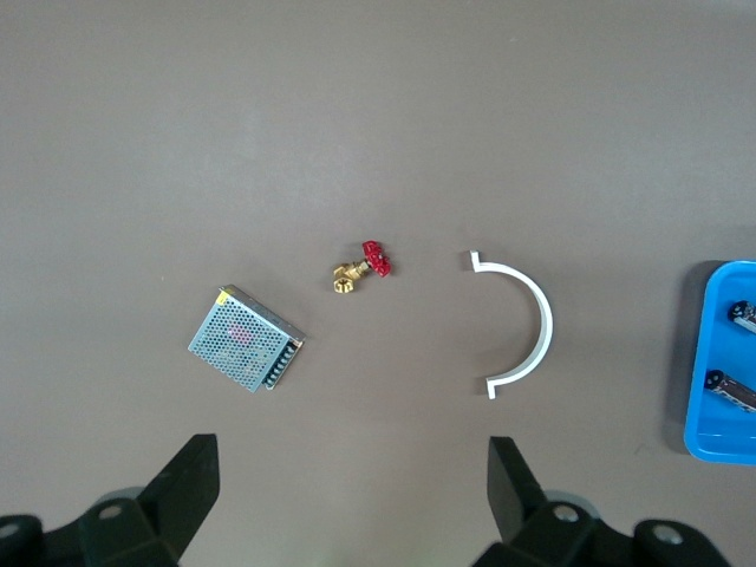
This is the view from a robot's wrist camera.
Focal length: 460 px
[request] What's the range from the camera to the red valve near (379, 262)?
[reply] Around 57.4 centimeters.
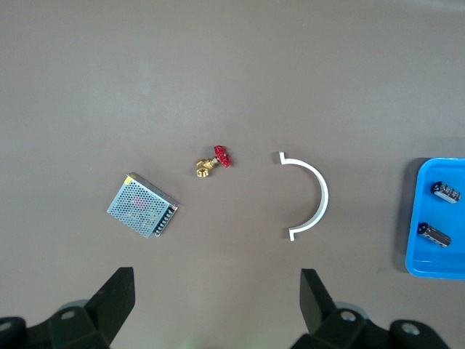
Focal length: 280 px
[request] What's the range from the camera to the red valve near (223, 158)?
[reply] Around 58.1 centimeters.
